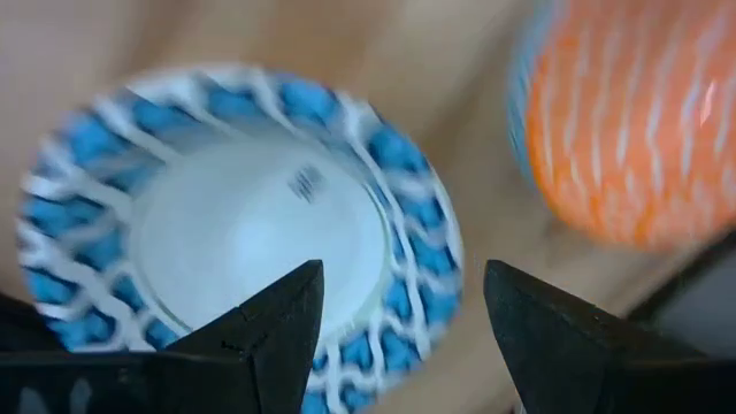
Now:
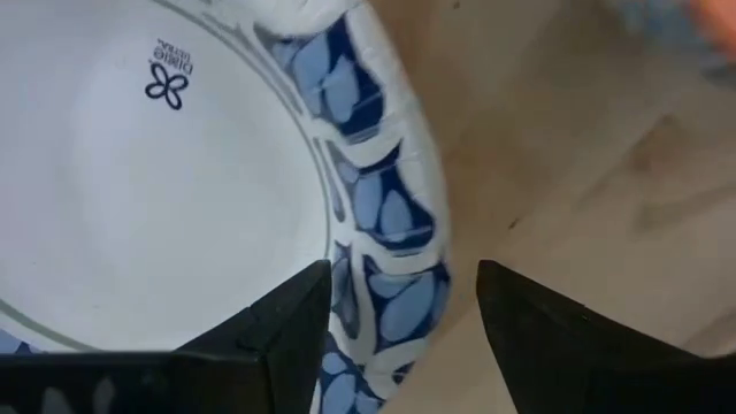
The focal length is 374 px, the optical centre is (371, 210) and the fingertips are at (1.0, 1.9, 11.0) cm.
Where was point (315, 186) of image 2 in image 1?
[380, 238]
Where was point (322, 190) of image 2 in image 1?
[384, 240]
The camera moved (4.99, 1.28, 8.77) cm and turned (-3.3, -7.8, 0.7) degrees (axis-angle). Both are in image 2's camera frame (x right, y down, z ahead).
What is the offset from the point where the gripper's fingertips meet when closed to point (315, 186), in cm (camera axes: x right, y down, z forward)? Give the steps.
Match in image 1: (380, 238)
Lens distortion: small
Without the rotation = (380, 238) rotated by (3.3, 7.8, -0.7) degrees = (432, 216)
Disparity in x = 432 − 315 = 117 px
Pixels from centre = 432 − 371 = 61 px
Depth = (focal length × move right − pixels from centre × move ahead) / disparity = (374 × 4.99 − 61 × 8.77) / 117 = (1866.26 − 534.97) / 117 = 1331.29 / 117 = 11.4 cm
Right of the camera = (x − centre x) × depth / focal length = (315 − 371) × 11.4 / 374 = -1.7 cm
Down from the camera = (y − centre y) × depth / focal length = (186 − 210) × 11.4 / 374 = -0.7 cm
Offset = (right, down, depth) − fingertips = (-1.7, -0.7, 11.4) − (1.0, 1.9, 11.0) = (-2.7, -2.6, 0.4) cm
If I closed now, would that point be between the fingertips? no
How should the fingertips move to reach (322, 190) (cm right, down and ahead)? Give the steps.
Match in image 1: (384, 240)
Lens distortion: small
Without the rotation = (384, 240) rotated by (3.3, 7.8, -0.7) degrees = (436, 218)
Disparity in x = 436 − 322 = 114 px
Pixels from centre = 436 − 371 = 65 px
Depth = (focal length × move right − pixels from centre × move ahead) / disparity = (374 × 4.99 − 65 × 8.77) / 114 = (1866.26 − 570.05) / 114 = 1296.21 / 114 = 11.4 cm
Right of the camera = (x − centre x) × depth / focal length = (322 − 371) × 11.4 / 374 = -1.5 cm
Down from the camera = (y − centre y) × depth / focal length = (190 − 210) × 11.4 / 374 = -0.6 cm
Offset = (right, down, depth) − fingertips = (-1.5, -0.6, 11.4) − (1.0, 1.9, 11.0) = (-2.5, -2.5, 0.4) cm
If I closed now, would that point be between the fingertips? no
